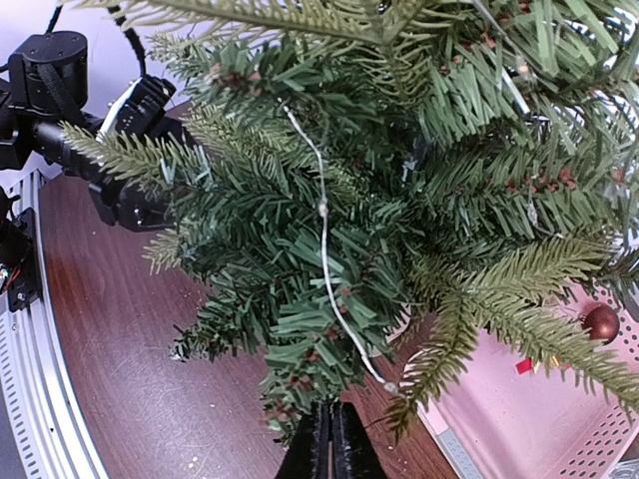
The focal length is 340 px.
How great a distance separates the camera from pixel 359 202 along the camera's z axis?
0.122 m

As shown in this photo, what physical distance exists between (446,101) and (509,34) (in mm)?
29

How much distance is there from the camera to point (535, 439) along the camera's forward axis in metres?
0.266

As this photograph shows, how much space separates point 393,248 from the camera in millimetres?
117

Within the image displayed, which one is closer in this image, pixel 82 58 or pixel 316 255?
pixel 316 255

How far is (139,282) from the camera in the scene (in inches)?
14.83

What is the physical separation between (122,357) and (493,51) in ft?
1.373

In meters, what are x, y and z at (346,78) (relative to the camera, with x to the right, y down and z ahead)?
(0.006, -0.045, 0.088)

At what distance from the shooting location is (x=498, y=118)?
0.266 ft

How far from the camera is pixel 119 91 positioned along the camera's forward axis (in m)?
0.520

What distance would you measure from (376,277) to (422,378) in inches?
1.38

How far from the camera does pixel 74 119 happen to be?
222mm

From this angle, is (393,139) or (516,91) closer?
(516,91)

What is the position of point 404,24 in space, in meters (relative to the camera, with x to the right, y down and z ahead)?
(0.020, -0.053, 0.071)

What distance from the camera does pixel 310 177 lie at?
0.408 feet

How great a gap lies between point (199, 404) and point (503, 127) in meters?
0.347

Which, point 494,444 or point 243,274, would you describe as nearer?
point 243,274
